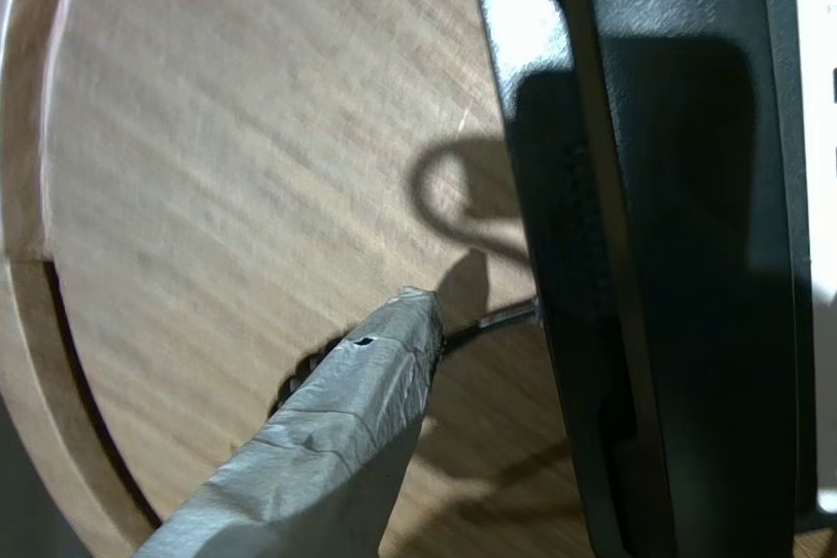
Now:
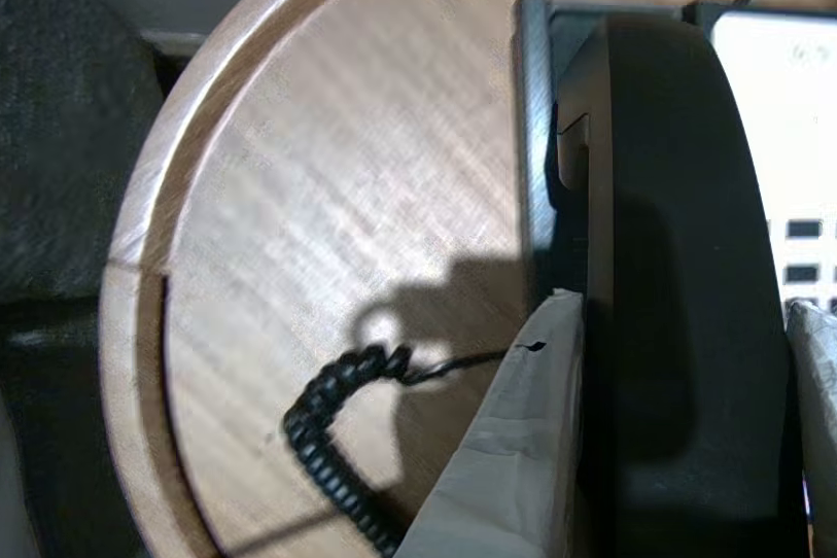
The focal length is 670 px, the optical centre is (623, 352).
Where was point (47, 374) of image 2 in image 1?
hidden
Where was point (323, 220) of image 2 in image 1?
[236, 154]
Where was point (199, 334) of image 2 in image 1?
[112, 329]
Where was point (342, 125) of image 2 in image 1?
[229, 6]
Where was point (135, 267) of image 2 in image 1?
[1, 254]
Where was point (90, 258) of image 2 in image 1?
hidden
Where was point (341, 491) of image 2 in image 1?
hidden
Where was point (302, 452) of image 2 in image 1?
hidden
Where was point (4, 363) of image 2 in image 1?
hidden
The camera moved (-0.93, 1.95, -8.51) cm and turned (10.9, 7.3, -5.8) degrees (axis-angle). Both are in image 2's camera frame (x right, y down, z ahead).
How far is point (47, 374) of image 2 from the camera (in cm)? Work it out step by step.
Same point in image 1: hidden, so can't triangulate
Depth by eye ≈ 53.4 cm
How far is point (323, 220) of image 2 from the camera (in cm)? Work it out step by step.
Same point in image 1: (236, 154)
Lens distortion: small
Without the rotation = (236, 154) rotated by (-10.9, -7.3, 5.8) degrees = (151, 233)
Parallax in x = 151 − 323 = -172 px
Pixels from centre = 151 − 623 = -472 px
Depth = (focal length × move right − pixels from centre × move ahead) / parallax = (670 × (-0.93) − (-472) × (-8.51)) / (-172) = (-623.1 − 4016.72) / (-172) = -4639.82 / (-172) = 27.0 cm
